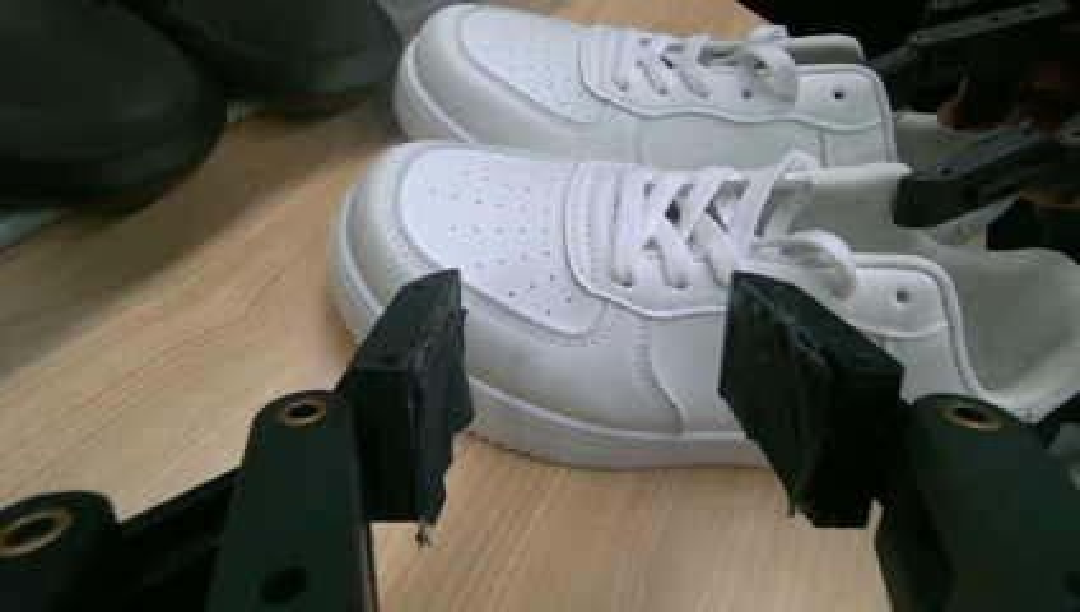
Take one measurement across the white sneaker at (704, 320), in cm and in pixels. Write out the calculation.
Actual size ~ 10.3 cm
Opposite edges: (701, 463), (709, 170)
Size in the image = sqrt((709 - 701)**2 + (463 - 170)**2) = 293 px
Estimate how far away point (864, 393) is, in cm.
7.1
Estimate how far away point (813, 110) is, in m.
0.210
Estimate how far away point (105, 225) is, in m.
0.195
